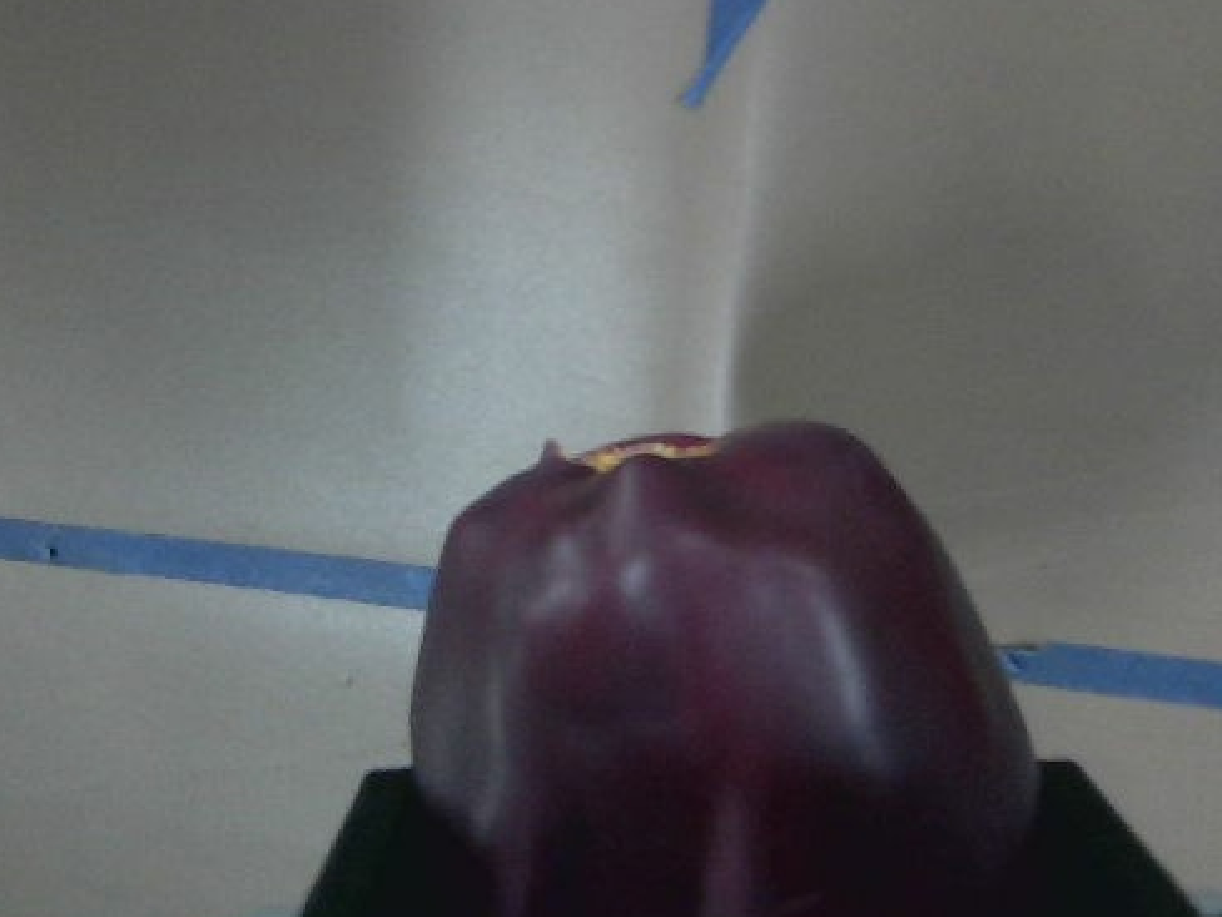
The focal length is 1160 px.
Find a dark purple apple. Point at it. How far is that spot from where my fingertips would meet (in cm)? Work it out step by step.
Where the fingertips would meet: pixel (716, 807), depth ≈ 16.0 cm
Dark purple apple: pixel (722, 752), depth ≈ 14.2 cm
Ahead = object depth − fingertip depth = 14.2 − 16.0 = -1.8 cm
Right of the fingertips ≈ -0.1 cm
Down from the fingertips ≈ -1.3 cm
Total distance = √(ahead² + right² + down²) = √((-1.8)² + (-0.1)² + (-1.3)²) = 2.2 cm
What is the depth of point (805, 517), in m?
0.152
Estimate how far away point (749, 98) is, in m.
0.200
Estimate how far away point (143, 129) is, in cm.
22.0
